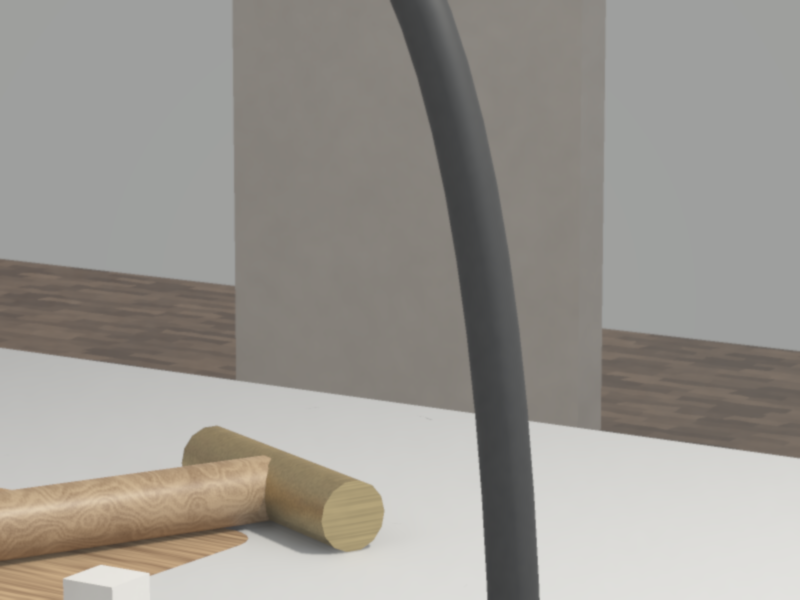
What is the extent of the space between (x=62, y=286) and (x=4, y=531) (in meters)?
5.524

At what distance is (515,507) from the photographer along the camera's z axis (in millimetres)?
706

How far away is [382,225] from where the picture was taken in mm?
3620

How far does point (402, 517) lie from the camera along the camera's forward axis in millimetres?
1095

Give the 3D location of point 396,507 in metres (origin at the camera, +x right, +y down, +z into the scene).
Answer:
(-0.001, 0.081, 1.110)

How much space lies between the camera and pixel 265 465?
3.529 feet

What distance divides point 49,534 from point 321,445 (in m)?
0.215

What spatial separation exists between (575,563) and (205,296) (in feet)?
17.601

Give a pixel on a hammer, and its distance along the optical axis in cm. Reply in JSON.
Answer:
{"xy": [193, 501], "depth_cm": 105.5}

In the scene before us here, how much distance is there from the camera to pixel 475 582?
1003 millimetres

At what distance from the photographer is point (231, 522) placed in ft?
3.507

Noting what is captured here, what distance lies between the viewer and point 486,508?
0.709 meters

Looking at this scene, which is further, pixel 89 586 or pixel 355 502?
pixel 355 502

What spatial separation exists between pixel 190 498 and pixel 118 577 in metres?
0.122

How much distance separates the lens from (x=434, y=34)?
27.55 inches

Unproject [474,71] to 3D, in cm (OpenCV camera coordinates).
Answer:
(9.2, -28.2, 351.0)

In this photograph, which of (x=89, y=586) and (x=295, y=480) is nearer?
(x=89, y=586)

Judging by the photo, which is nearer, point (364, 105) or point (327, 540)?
point (327, 540)
